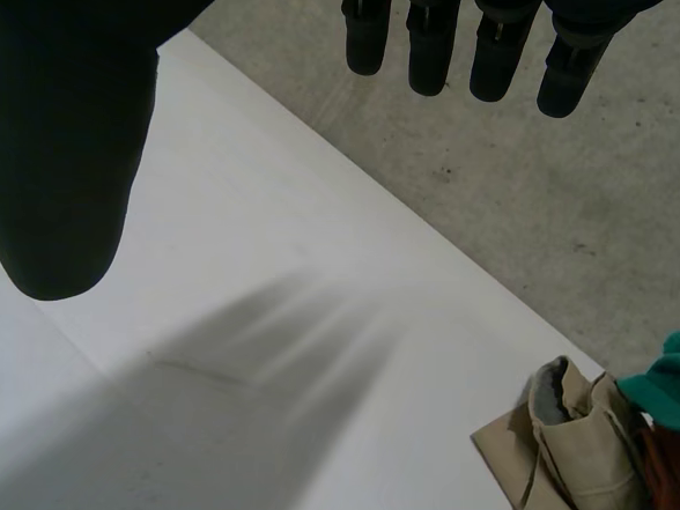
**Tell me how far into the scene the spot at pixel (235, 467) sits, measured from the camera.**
It's 18.2 cm away.

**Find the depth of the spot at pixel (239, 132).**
Estimated at 49.0 cm.

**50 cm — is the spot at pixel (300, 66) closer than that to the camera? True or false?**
false

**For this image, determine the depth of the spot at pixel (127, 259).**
Roughly 23.9 cm.

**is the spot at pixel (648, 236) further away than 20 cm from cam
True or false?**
true

